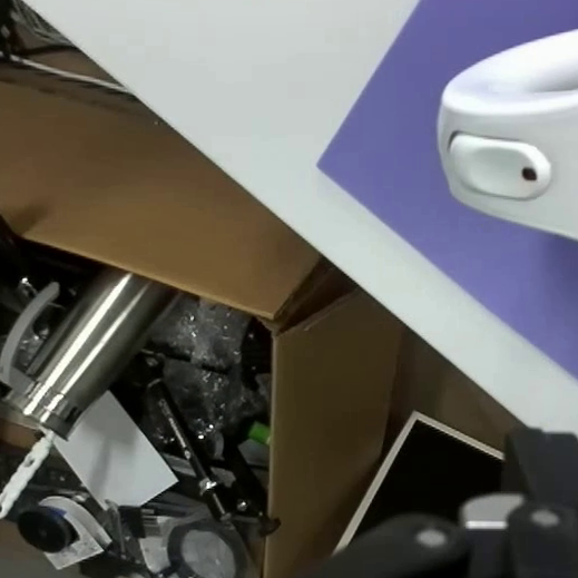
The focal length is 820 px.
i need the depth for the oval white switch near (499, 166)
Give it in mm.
231
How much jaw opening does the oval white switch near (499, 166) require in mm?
16
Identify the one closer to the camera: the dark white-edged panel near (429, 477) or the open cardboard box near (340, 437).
open cardboard box
